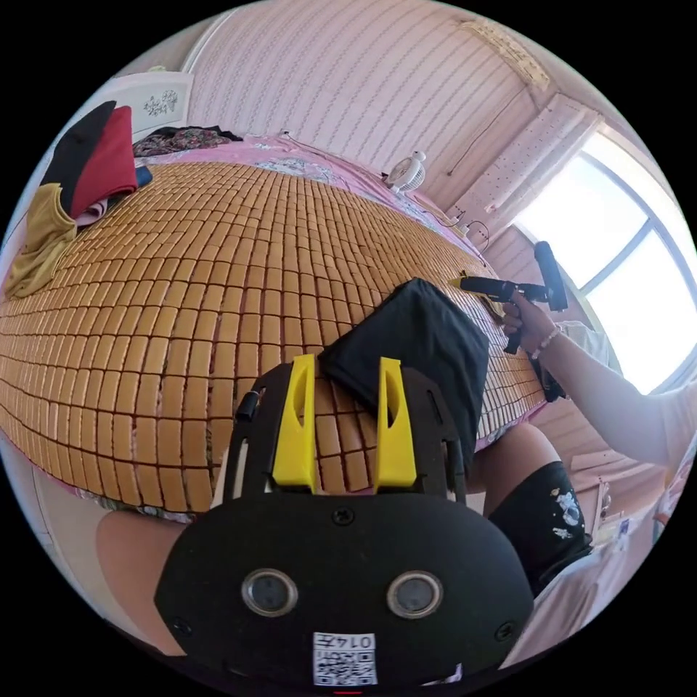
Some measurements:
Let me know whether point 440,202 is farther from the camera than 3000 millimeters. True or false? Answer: False
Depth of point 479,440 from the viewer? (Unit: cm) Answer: Roughly 29.4 centimeters
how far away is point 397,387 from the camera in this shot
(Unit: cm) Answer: Roughly 9.6 centimeters
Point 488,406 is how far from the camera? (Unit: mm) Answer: Roughly 333 millimeters
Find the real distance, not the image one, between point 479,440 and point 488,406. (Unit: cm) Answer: Roughly 7.5 centimeters
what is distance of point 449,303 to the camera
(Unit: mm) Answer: Roughly 414 millimeters
